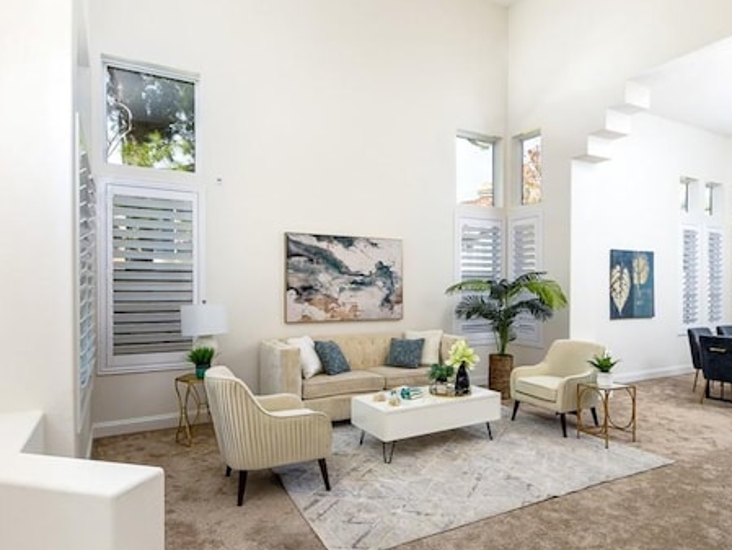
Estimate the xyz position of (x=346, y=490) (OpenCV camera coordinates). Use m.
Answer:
(-0.13, 1.53, 3.42)

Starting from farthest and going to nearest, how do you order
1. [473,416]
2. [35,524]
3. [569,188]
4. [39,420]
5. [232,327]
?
[569,188] > [232,327] > [473,416] > [39,420] > [35,524]

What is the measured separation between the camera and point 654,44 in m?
5.44

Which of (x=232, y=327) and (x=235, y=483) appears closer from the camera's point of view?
(x=235, y=483)

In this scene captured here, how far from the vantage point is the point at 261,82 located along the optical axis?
18.9 feet

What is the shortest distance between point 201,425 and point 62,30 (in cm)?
379

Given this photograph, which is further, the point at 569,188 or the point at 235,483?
the point at 569,188

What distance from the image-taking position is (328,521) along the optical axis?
117 inches

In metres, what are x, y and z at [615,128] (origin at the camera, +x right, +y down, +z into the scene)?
(3.12, -1.83, 6.06)

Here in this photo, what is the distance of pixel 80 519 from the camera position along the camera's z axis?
180 cm

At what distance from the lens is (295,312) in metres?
5.81

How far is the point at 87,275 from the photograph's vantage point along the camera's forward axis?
3.91m

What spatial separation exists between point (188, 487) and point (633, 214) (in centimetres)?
717

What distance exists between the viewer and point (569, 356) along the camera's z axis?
17.2 feet

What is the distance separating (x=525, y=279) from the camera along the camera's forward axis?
6.38 m

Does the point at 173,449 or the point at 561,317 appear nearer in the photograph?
the point at 173,449

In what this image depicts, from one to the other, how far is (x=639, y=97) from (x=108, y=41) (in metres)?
5.96

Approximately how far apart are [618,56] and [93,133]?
5919mm

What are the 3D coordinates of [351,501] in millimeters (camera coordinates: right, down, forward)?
(-95, 1529, 3239)

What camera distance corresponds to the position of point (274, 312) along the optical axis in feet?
18.7

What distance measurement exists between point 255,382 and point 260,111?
3122 mm

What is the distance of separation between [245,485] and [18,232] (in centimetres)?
212

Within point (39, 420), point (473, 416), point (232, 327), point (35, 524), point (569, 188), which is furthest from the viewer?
point (569, 188)
